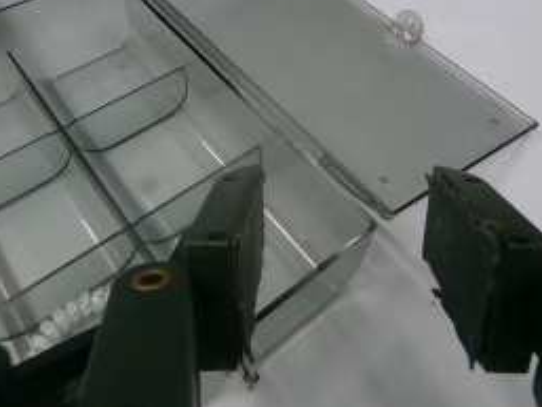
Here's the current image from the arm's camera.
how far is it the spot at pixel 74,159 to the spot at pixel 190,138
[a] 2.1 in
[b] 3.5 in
[a] 2.1 in
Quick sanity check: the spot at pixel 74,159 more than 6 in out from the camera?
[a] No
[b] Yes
[b] Yes
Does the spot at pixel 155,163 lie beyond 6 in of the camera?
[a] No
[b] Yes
[b] Yes
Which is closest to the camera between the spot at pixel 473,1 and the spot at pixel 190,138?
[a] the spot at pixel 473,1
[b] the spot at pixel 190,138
[b] the spot at pixel 190,138
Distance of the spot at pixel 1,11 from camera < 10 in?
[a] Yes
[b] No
[a] Yes
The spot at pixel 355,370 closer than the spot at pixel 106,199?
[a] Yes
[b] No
[a] Yes
